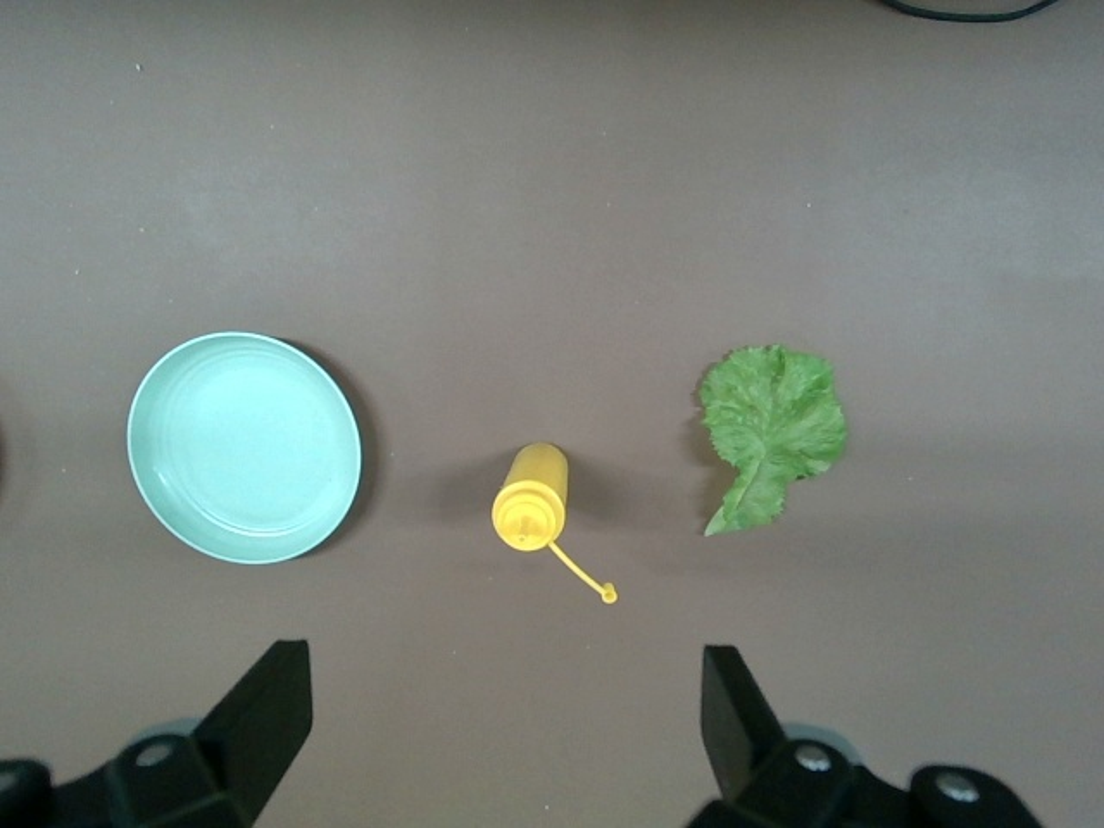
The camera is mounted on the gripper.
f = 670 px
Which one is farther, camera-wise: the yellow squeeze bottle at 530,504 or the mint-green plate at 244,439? the mint-green plate
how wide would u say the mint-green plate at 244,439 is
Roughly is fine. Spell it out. one hundred ninety-six millimetres
